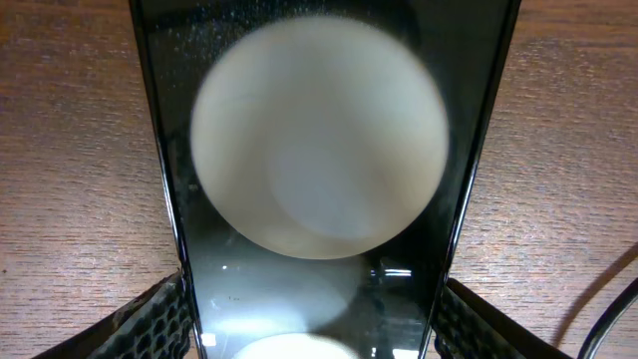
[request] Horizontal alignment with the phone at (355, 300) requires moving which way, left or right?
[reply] right
